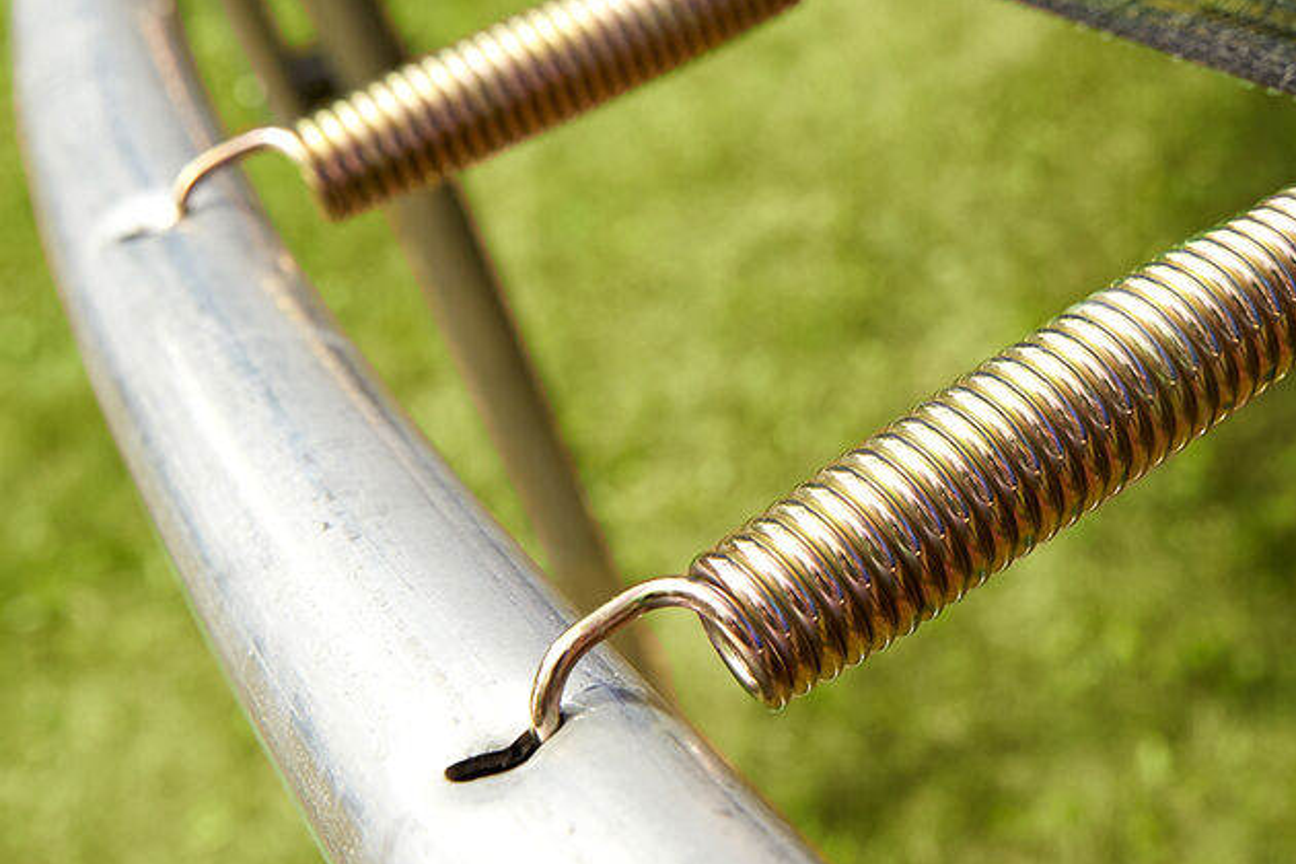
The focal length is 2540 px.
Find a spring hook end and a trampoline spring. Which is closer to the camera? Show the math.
Spring hook end: pixel (577, 651), depth ≈ 26.6 cm
Trampoline spring: pixel (1017, 449), depth ≈ 30.7 cm
Comparison: 26.6 < 30.7
Closer: spring hook end
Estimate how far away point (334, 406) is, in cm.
32.3
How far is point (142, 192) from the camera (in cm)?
38.7
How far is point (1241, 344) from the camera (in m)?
0.323
